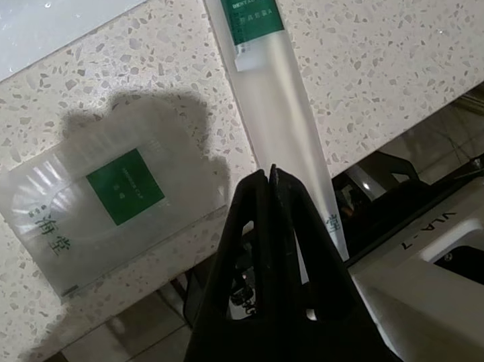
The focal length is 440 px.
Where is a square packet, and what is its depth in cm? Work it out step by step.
Location: (112, 208)
Edge pixels: (22, 242), (193, 141)
Size in pixels = √((193 - 22)² + (242 - 141)²) = 199 px
Actual size ≈ 9.9 cm
Distance from the camera = focal length · actual size / size in pixels = 440 · 9.9 / 199 = 21.9 cm
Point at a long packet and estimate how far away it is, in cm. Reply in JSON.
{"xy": [266, 87], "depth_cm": 22.5}
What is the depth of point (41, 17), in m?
0.33
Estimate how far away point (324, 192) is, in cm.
23.4
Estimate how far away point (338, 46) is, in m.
0.24
